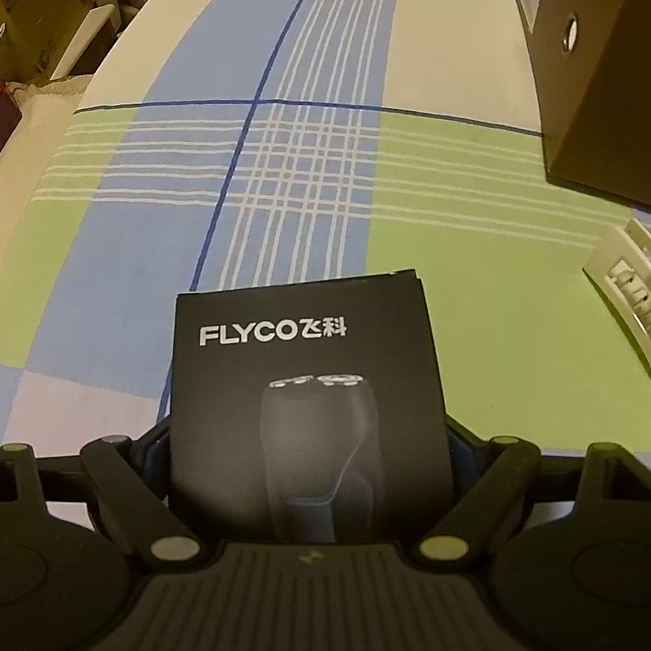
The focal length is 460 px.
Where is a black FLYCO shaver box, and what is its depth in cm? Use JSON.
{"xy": [310, 413], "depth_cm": 12.1}
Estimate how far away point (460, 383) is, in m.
0.173
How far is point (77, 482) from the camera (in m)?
0.087
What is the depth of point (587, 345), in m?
0.175
